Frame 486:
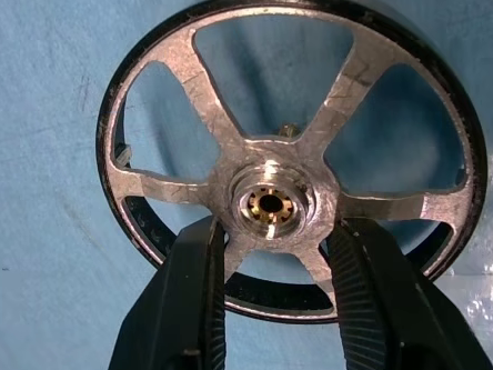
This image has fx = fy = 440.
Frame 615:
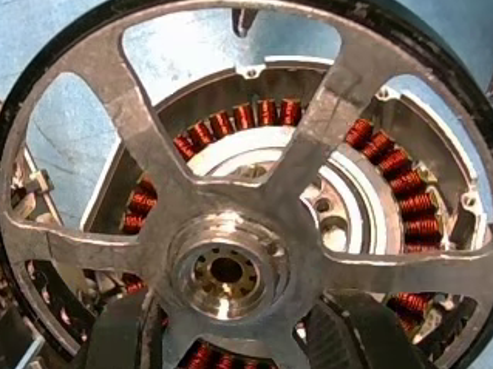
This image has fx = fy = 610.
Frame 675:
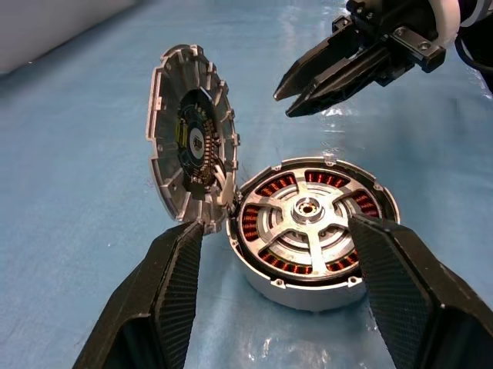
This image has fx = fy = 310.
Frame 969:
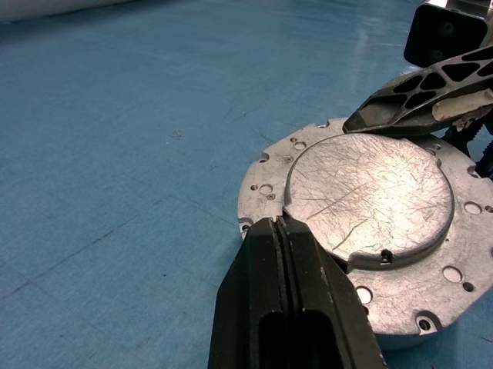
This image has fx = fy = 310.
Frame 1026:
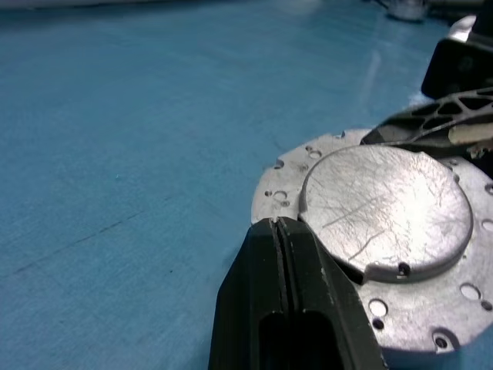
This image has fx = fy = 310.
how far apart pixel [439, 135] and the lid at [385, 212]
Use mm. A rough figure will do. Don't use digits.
Fifty-eight millimetres

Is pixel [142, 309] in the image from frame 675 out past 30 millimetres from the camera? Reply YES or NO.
YES

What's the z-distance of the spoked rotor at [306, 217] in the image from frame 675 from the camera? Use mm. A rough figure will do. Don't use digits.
One hundred sixty-seven millimetres

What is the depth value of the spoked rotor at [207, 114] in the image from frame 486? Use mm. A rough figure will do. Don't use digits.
Eighty-eight millimetres

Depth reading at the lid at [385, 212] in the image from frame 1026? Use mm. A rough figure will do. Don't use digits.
One hundred millimetres

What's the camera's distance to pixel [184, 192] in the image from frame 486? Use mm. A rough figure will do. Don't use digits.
Ninety-nine millimetres

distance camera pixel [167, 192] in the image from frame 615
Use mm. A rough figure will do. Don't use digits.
Ninety-three millimetres

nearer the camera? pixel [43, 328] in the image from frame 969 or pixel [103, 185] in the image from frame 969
Pixel [43, 328] in the image from frame 969

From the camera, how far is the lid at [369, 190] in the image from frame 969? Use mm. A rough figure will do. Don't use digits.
One hundred seven millimetres

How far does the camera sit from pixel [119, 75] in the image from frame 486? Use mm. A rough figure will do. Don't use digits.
Ninety millimetres

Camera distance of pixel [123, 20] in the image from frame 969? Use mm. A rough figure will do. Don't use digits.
Four hundred twelve millimetres

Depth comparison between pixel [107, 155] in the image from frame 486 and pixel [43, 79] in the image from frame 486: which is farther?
Pixel [43, 79] in the image from frame 486

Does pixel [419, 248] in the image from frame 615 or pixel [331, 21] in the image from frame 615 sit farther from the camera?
Pixel [419, 248] in the image from frame 615

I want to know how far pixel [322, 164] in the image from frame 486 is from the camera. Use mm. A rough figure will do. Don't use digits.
Eighty-nine millimetres

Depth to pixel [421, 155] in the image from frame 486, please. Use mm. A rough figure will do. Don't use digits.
One hundred six millimetres

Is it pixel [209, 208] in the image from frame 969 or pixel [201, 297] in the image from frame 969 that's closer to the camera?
Pixel [201, 297] in the image from frame 969

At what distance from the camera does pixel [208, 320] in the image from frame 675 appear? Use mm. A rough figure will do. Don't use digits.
One hundred sixty-nine millimetres

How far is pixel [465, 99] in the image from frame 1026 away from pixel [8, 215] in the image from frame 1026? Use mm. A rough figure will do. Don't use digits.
Two hundred twenty-five millimetres

